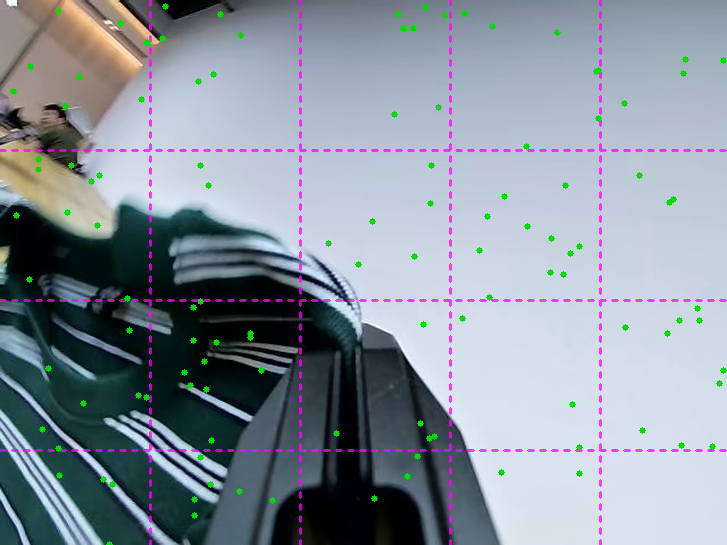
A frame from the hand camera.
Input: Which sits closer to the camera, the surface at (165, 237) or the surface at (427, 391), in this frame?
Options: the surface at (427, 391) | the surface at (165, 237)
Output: the surface at (427, 391)
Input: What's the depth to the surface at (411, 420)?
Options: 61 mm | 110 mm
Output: 61 mm
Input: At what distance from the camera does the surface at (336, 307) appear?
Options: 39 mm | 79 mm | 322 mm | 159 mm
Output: 79 mm
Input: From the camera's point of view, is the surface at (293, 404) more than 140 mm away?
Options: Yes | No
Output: No
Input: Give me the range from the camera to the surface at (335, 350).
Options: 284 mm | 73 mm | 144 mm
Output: 73 mm
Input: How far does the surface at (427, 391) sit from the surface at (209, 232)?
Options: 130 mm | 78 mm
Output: 78 mm
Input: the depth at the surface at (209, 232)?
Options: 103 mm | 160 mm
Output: 103 mm
